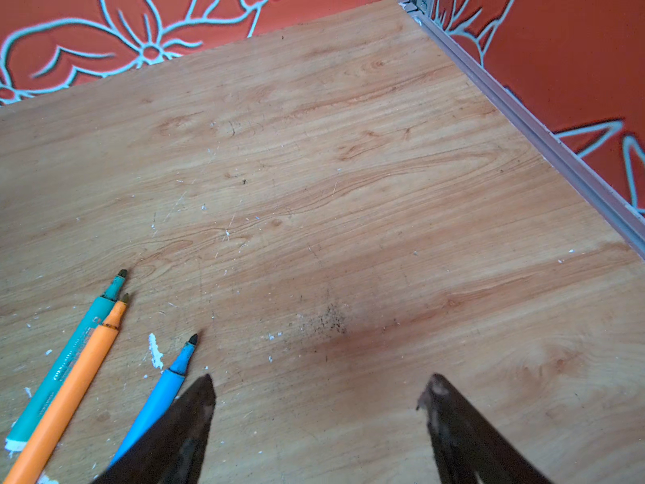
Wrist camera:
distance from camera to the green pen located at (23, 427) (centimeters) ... 18.1
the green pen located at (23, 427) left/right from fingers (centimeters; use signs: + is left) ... +19.6
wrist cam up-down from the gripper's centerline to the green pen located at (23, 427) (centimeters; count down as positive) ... +10.2
